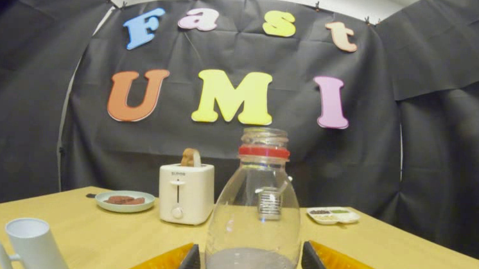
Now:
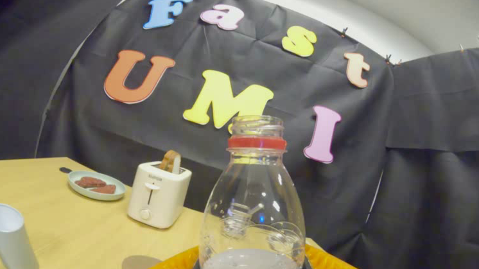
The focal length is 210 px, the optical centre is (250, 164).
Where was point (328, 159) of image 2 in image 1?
[344, 124]
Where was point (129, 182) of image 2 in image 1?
[155, 190]
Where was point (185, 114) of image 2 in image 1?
[194, 116]
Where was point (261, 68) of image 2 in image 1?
[252, 56]
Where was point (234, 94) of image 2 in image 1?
[234, 85]
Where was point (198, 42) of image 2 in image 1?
[184, 48]
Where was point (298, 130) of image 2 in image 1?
[305, 104]
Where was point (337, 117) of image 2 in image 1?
[339, 82]
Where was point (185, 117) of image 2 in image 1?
[194, 118]
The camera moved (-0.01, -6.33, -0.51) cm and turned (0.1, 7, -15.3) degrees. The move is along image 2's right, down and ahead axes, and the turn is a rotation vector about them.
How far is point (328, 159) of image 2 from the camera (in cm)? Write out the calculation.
Same point in image 1: (344, 124)
Lens distortion: too large to triangulate
Estimated depth: about 92.1 cm
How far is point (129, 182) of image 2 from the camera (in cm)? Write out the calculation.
Same point in image 1: (155, 190)
Lens distortion: too large to triangulate
Estimated depth: about 75.4 cm
